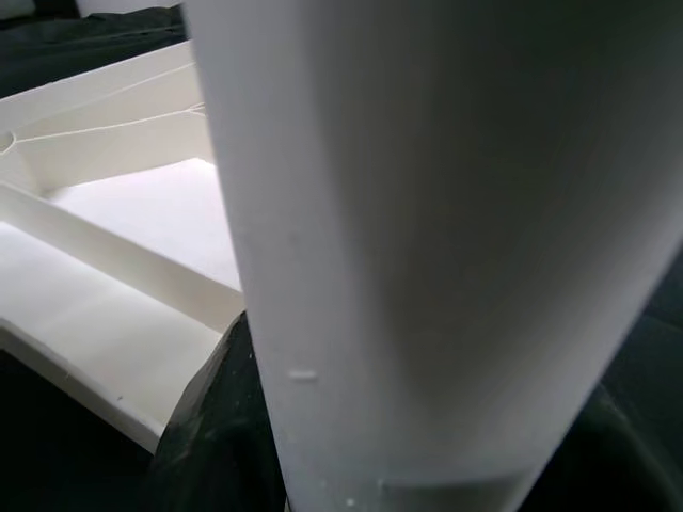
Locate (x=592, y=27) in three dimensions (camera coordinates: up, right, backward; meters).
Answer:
(0.021, 0.024, -0.041)

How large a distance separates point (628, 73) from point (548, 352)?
38 millimetres

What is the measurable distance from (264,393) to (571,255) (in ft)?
0.152

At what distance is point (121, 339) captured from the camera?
0.549ft

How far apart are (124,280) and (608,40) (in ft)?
0.657

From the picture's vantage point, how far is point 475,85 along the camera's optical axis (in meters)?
0.043

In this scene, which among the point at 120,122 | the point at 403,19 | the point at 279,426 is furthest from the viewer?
the point at 120,122

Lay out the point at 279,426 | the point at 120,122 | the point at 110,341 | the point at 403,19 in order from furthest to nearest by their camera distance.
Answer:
the point at 120,122 > the point at 110,341 > the point at 279,426 > the point at 403,19

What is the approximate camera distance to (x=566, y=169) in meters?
0.050

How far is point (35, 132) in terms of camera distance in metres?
0.277

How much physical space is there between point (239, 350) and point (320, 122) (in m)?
0.038

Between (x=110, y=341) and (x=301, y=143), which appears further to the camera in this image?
(x=110, y=341)

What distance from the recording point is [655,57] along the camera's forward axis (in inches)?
1.80

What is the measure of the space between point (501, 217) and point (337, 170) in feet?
0.064

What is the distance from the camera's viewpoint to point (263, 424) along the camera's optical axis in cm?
5.9

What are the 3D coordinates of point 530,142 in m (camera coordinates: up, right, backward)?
(0.012, 0.020, -0.046)

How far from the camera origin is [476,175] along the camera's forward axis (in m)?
0.047

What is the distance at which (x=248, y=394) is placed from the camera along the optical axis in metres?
0.061

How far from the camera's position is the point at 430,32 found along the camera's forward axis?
4.1cm

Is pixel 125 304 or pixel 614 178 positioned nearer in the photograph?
pixel 614 178

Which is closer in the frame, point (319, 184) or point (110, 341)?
point (319, 184)

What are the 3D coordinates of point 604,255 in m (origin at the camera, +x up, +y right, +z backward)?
(-0.001, 0.041, -0.068)
